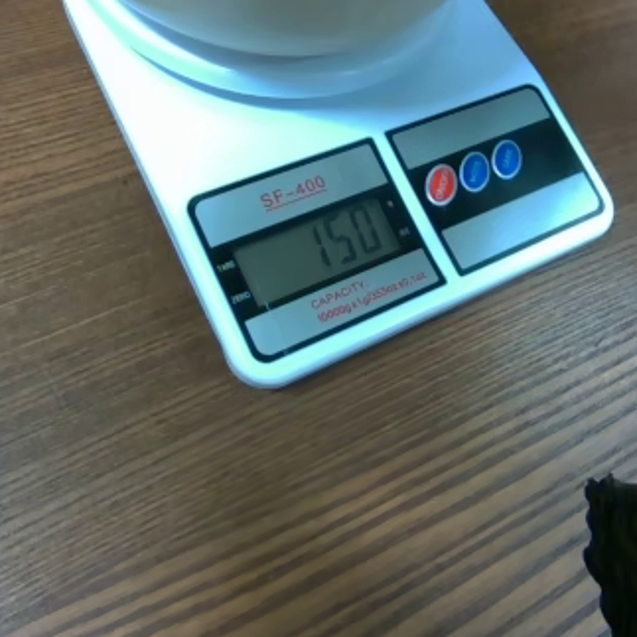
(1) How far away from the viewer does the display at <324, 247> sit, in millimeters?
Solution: 200 mm
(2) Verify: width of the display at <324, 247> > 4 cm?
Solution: No
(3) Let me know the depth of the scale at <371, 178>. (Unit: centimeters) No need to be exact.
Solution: 21 cm
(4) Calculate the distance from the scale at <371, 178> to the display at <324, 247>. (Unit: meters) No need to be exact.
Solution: 0.03 m
